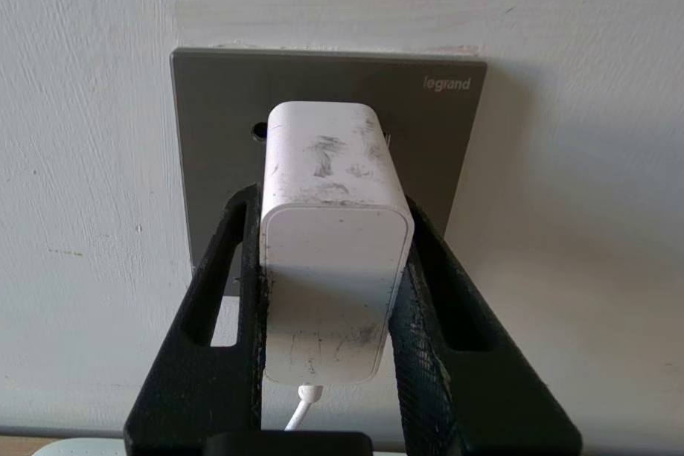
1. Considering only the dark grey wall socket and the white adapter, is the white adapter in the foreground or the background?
The foreground
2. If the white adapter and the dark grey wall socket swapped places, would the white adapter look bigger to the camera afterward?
No
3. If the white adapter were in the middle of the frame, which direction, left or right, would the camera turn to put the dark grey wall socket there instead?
Right
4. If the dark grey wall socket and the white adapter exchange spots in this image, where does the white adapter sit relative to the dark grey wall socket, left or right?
Right
